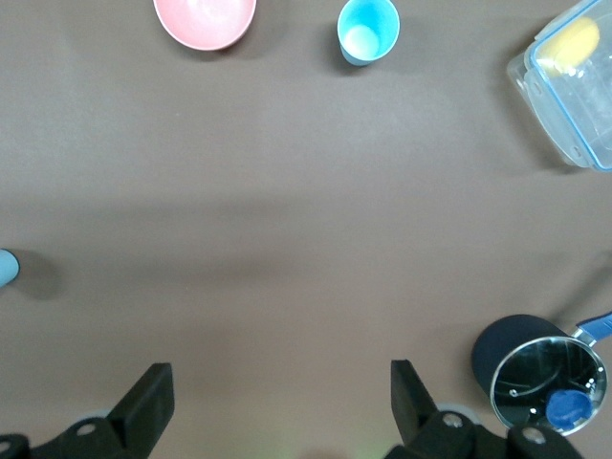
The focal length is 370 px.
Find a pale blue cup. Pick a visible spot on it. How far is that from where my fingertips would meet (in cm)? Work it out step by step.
Where the fingertips would meet: pixel (284, 365), depth ≈ 16.4 cm
Pale blue cup: pixel (368, 23), depth ≈ 51.5 cm
Ahead = object depth − fingertip depth = 51.5 − 16.4 = 35.1 cm
Right of the fingertips ≈ 9.5 cm
Down from the fingertips ≈ -35.1 cm
Total distance = √(ahead² + right² + down²) = √(35.1² + 9.5² + (-35.1)²) = 50.5 cm
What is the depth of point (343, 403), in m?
0.661
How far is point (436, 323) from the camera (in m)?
0.623
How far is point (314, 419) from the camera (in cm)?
66.9
